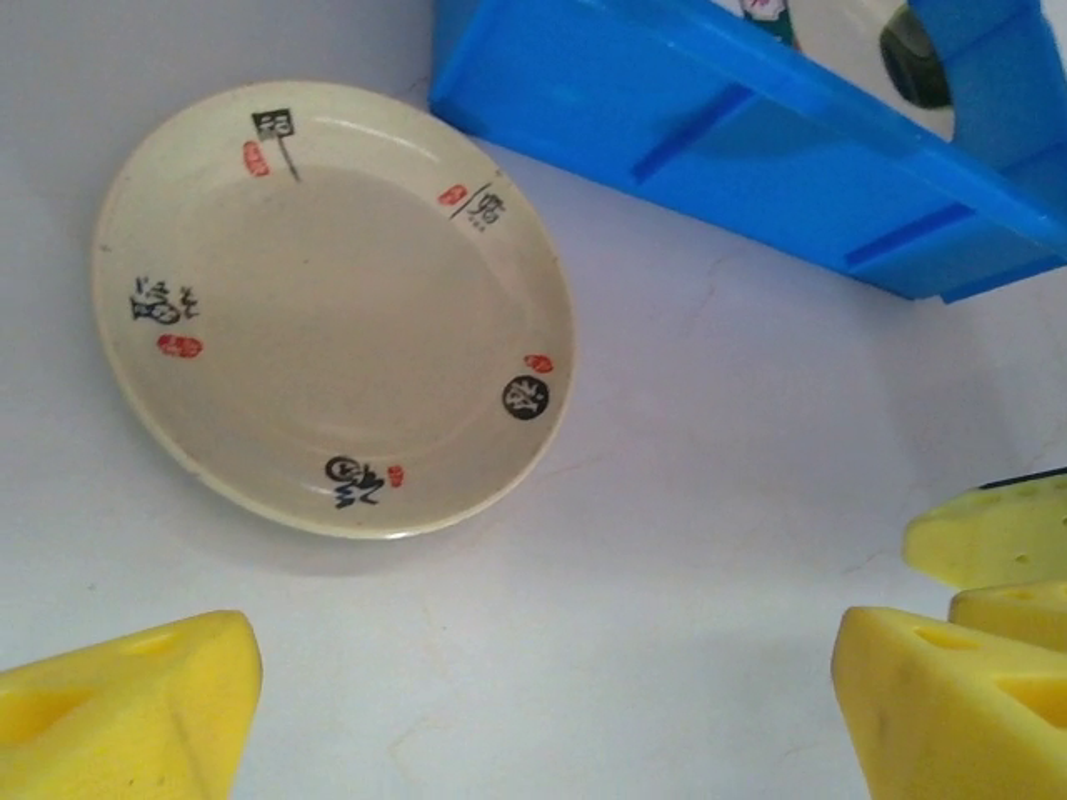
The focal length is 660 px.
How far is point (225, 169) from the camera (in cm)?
20.2
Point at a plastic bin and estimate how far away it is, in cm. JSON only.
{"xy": [669, 100], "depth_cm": 23.7}
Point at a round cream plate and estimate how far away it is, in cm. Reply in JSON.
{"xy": [330, 299], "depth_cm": 21.4}
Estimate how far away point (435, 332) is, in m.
0.230
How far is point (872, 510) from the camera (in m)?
0.334
